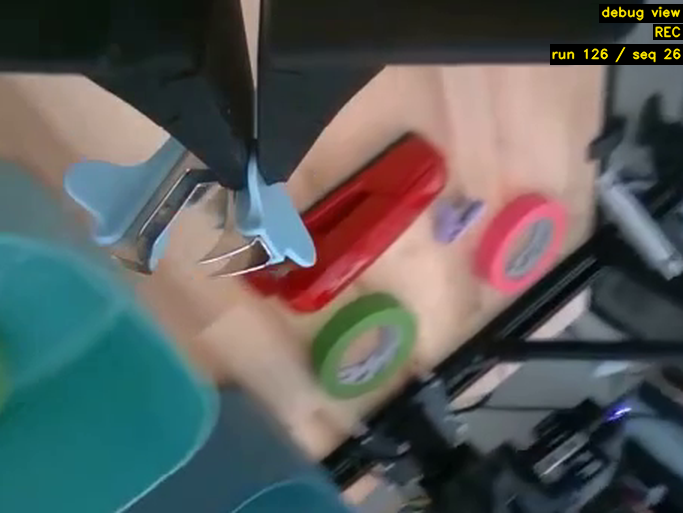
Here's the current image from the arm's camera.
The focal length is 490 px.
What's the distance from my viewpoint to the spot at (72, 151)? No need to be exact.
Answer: 26 cm
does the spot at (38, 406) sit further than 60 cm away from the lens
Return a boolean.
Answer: false
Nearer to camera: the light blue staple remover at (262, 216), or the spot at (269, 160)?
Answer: the spot at (269, 160)
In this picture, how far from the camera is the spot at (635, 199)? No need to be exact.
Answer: 71 cm
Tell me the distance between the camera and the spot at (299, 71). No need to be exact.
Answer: 6 cm
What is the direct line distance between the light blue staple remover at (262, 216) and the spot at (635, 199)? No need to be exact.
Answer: 74 cm
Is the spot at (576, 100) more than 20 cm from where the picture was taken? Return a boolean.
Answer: true
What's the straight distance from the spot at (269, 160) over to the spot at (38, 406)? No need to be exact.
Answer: 31 cm
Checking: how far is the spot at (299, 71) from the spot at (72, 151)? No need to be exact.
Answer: 25 cm
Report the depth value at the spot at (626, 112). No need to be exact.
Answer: 57 cm
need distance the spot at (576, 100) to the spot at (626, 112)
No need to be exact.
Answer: 11 cm
